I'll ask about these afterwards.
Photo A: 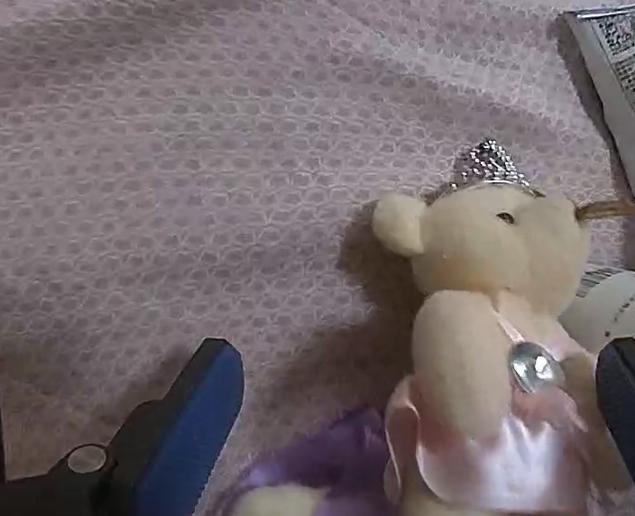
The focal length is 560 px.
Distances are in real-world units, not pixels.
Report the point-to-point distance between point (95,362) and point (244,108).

about 7.2 centimeters

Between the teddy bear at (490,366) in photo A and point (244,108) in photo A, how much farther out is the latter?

about 3.9 centimeters

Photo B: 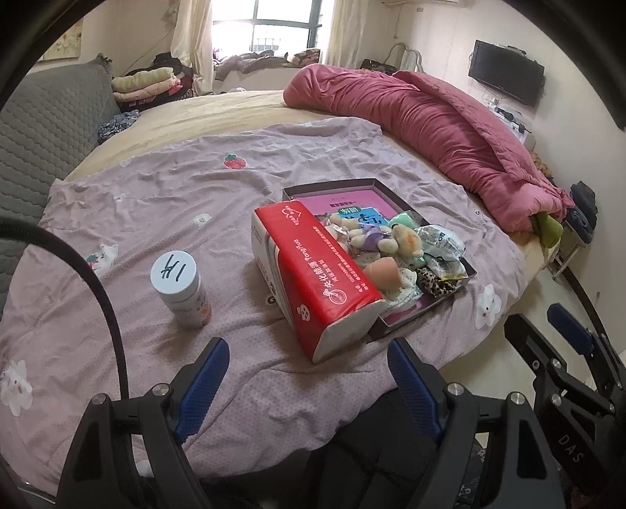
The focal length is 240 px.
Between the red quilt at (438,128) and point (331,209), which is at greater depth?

the red quilt at (438,128)

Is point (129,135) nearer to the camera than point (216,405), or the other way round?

point (216,405)

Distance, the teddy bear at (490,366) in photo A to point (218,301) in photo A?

about 6.7 centimeters

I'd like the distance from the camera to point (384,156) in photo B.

about 66.0 centimeters

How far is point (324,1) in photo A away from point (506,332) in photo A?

about 9.5 centimeters

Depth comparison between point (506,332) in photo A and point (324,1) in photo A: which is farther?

point (324,1) in photo A

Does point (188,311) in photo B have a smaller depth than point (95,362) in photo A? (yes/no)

no

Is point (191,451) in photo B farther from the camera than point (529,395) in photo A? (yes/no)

yes

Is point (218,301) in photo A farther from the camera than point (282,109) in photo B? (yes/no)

no

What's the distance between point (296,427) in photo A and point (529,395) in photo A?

about 6.4 centimeters

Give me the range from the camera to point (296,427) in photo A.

about 13.7 centimeters

